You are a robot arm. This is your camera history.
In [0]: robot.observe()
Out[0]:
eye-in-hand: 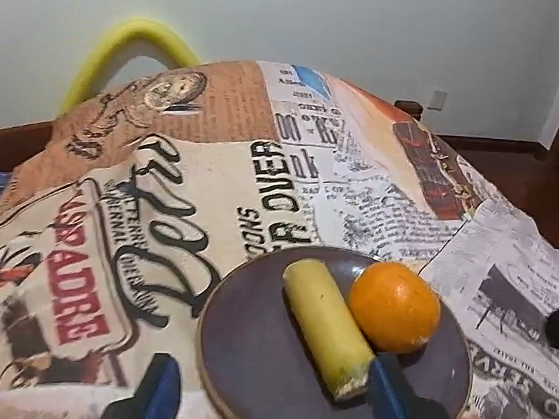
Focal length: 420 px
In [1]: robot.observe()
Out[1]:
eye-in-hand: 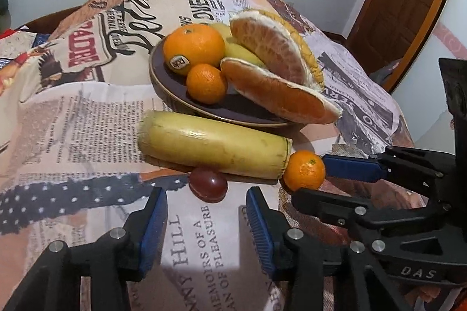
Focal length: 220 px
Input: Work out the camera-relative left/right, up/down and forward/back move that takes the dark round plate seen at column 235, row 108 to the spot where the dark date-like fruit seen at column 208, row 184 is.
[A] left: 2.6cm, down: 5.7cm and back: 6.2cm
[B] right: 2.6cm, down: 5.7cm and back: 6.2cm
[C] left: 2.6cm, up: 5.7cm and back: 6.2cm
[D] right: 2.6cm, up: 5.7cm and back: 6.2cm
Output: A
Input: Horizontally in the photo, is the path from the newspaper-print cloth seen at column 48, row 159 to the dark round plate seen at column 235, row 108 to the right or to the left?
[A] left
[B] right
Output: B
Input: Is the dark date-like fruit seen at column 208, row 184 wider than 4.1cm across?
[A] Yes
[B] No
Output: B
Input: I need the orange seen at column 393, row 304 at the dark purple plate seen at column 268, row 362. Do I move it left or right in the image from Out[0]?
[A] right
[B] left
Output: B
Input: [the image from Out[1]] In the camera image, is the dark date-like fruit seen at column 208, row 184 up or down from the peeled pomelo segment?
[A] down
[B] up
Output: A
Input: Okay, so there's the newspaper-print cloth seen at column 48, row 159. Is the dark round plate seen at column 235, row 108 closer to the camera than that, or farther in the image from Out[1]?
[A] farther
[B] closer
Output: A
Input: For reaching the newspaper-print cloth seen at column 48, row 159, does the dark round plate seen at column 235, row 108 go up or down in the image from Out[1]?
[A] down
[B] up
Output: A
